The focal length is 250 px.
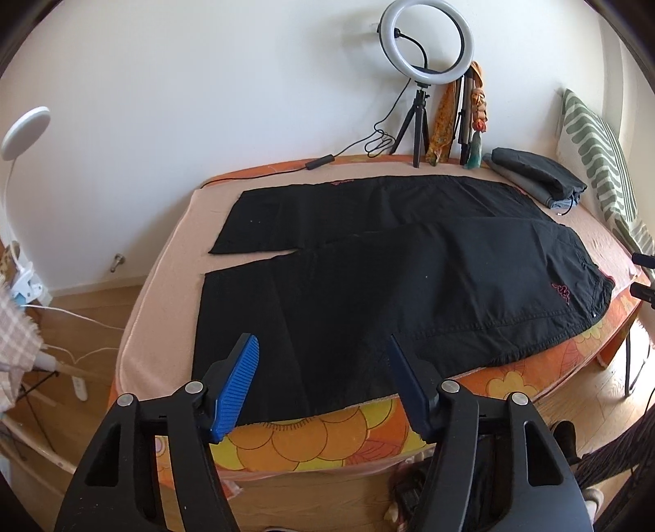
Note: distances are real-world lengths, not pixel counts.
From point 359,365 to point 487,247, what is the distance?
22.3cm

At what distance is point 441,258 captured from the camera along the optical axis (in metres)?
0.263

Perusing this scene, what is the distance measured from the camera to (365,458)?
5.85 inches

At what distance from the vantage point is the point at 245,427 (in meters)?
0.169

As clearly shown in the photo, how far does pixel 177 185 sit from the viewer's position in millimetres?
623

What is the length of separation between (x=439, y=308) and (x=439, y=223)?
125 millimetres

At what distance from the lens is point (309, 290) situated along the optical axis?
26.8 centimetres

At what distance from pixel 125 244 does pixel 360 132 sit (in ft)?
2.861

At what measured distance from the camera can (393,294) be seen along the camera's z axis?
24.1cm

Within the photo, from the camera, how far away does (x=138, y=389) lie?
0.188m

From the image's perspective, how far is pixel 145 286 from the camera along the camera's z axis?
0.308m

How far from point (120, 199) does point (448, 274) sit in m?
0.898

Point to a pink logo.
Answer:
(562, 291)

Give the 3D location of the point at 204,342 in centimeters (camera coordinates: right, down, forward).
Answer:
(-12.2, 7.4, 23.4)

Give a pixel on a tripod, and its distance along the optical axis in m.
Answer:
[419, 109], 0.503 m

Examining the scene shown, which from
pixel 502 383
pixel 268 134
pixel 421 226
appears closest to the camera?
pixel 502 383

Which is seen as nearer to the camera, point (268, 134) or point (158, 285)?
point (158, 285)

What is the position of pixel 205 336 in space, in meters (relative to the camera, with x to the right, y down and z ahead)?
(-0.124, 0.069, 0.239)

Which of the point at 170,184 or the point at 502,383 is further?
the point at 170,184
